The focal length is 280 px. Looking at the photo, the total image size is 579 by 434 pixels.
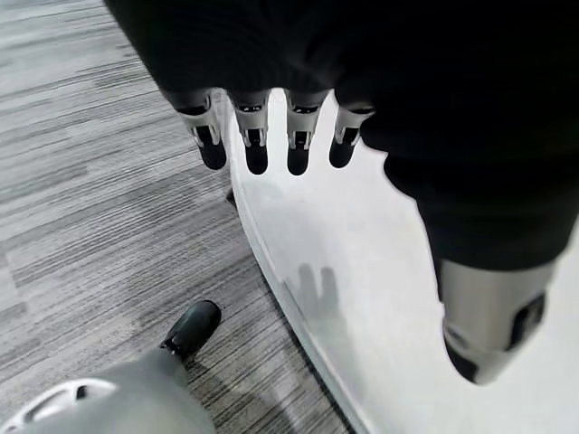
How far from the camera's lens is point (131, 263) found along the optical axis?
23.91 inches

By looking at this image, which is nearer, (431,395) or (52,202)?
(431,395)

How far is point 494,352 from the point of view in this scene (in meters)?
0.074

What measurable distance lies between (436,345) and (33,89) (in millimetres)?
1061

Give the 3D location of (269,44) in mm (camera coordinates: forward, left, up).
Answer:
(61, 6, 40)

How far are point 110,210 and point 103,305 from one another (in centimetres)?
21.3

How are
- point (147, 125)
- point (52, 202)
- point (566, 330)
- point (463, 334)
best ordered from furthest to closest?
point (147, 125)
point (52, 202)
point (566, 330)
point (463, 334)

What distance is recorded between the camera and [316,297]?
0.936 feet

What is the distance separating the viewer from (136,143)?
0.717 meters

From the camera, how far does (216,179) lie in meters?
0.713

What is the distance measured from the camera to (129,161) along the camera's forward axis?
696mm

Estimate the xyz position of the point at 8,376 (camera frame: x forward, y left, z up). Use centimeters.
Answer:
(49.5, 51.0, -25.5)

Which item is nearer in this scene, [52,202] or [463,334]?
[463,334]

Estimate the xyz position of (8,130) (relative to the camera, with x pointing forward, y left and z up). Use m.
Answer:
(0.677, 0.695, 0.249)

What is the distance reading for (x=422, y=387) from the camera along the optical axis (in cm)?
23.8

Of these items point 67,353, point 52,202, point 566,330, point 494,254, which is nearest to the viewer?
point 494,254

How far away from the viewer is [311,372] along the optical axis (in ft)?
1.943

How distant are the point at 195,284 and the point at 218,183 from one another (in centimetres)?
25.5

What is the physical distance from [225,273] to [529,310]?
2.003 feet

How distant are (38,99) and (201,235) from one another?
57.4cm

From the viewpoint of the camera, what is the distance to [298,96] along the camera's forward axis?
11.0cm

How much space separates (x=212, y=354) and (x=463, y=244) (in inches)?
23.51

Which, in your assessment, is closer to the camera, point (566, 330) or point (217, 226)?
point (566, 330)
